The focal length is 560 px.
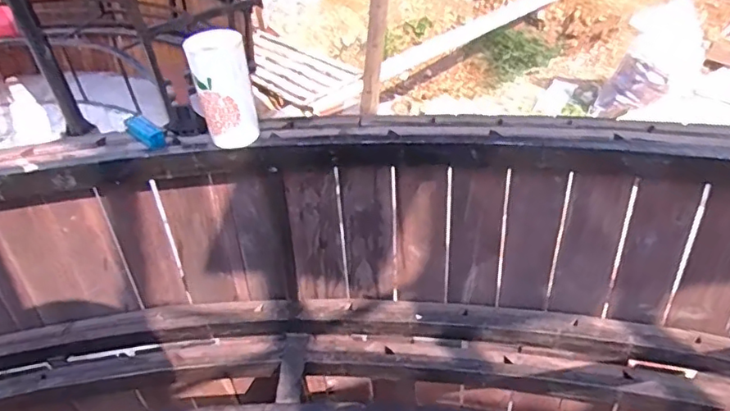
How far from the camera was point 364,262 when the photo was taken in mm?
857

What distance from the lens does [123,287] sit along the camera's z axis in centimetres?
88.5

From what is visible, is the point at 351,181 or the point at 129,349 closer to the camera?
the point at 351,181

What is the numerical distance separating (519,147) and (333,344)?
1.358ft

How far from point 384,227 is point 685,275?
414 mm

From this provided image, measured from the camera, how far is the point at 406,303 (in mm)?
871

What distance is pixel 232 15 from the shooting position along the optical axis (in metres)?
2.652

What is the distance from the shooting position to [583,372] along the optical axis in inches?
30.82

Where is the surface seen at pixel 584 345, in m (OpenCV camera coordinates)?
(0.315, 0.201, 0.795)

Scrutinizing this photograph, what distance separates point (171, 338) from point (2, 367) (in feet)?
0.857

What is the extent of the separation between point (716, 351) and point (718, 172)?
26.3cm

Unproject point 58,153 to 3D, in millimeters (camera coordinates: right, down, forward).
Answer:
(-416, -70, 760)

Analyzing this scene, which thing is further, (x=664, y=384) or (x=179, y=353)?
(x=179, y=353)

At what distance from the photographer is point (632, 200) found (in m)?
0.728

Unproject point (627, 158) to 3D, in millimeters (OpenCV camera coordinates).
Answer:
(310, -55, 660)

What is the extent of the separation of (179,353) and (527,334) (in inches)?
21.22

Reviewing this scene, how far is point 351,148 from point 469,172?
16.5 centimetres

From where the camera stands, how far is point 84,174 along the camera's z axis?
2.433 feet

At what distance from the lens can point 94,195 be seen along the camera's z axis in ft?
2.605

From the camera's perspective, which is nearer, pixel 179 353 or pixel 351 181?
pixel 351 181

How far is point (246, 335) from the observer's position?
89.0 centimetres
